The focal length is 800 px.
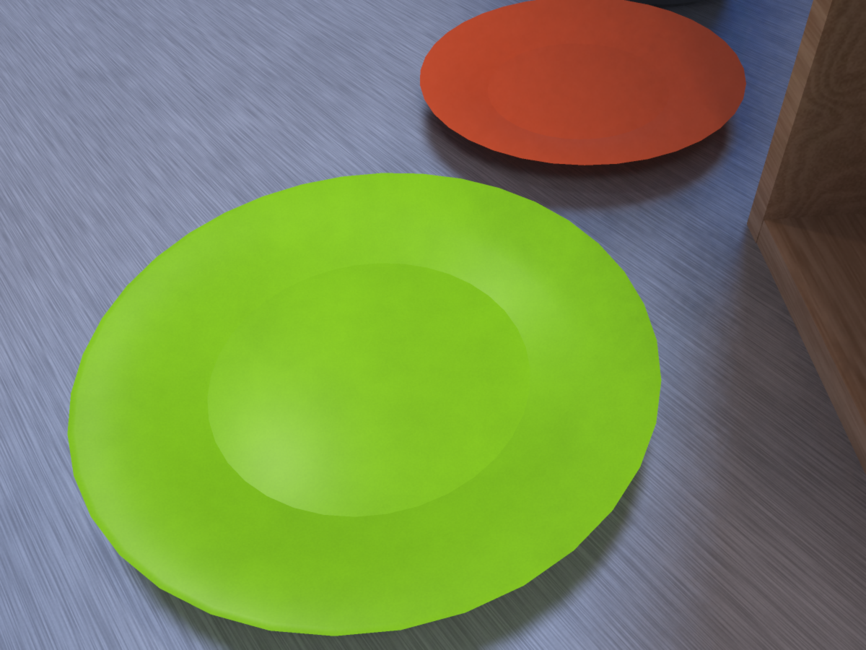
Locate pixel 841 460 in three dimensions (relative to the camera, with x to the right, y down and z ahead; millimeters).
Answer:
(167, 55, 326)

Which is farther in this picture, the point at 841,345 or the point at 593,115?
the point at 593,115

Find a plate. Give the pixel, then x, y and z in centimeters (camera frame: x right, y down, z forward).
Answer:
[582,81], at (9.9, -16.1, 52.7)

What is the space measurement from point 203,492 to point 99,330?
10.2cm

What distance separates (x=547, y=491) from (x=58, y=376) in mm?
239

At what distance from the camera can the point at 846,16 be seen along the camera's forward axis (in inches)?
12.88

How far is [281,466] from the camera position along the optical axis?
1.098ft

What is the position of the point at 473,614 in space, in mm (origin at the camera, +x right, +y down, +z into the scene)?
(15, 106, 291)

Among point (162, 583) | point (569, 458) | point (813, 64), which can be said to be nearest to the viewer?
point (162, 583)

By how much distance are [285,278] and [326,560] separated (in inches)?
6.45

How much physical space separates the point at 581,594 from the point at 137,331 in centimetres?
23.2

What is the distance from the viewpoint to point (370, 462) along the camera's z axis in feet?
1.094

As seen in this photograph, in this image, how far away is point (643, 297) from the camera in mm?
395

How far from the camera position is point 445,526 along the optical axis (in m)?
0.306

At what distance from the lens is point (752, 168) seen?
18.09 inches

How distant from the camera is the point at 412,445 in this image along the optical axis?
33.8cm

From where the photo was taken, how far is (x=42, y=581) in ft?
1.016

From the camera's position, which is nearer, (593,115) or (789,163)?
(789,163)
